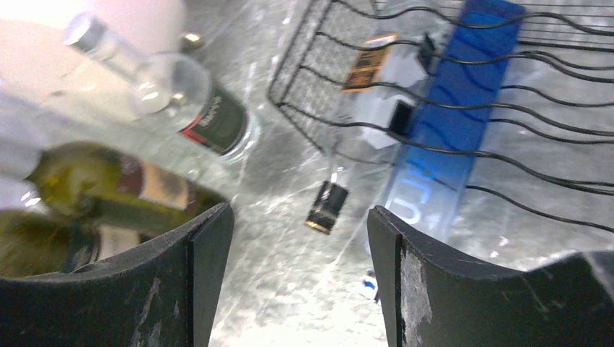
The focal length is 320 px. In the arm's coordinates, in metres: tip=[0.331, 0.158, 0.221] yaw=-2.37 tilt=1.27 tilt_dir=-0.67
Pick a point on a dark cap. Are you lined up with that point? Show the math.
Dark cap: at (329, 202)
Where the gripper would land if lowered straight down: (383, 257)
Error right in the picture: about -0.037 m
Error up in the picture: about 0.048 m
Picture right, in the arm's axes = (cos(yaw), sin(yaw)) = (cos(-2.37), sin(-2.37)) = (-0.717, -0.697)
Picture up, in the arm's axes = (-sin(yaw), cos(yaw)) = (0.697, -0.717)
Move = error right * picture right + error up * picture up = -0.037 * (-0.717, -0.697) + 0.048 * (0.697, -0.717) = (0.060, -0.009) m
New position = tip + move = (0.331, 0.158) + (0.060, -0.009) = (0.391, 0.149) m
Length of the move = sqrt(0.060^2 + (-0.009)^2) = 0.061 m
Lined up (within 0.02 m)? 0.061 >= 0.02, so no
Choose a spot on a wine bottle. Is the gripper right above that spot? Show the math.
Wine bottle: at (101, 187)
Where the gripper would land if lowered straight down: (383, 257)
Error right in the picture: about -0.210 m
Error up in the picture: about 0.049 m
Picture right, in the arm's axes = (cos(yaw), sin(yaw)) = (cos(-2.37), sin(-2.37)) = (-0.717, -0.697)
Picture up, in the arm's axes = (-sin(yaw), cos(yaw)) = (0.697, -0.717)
Move = error right * picture right + error up * picture up = -0.210 * (-0.717, -0.697) + 0.049 * (0.697, -0.717) = (0.185, 0.111) m
New position = tip + move = (0.331, 0.158) + (0.185, 0.111) = (0.516, 0.269) m
Length of the move = sqrt(0.185^2 + 0.111^2) = 0.216 m
Lined up (within 0.02 m)? 0.216 >= 0.02, so no
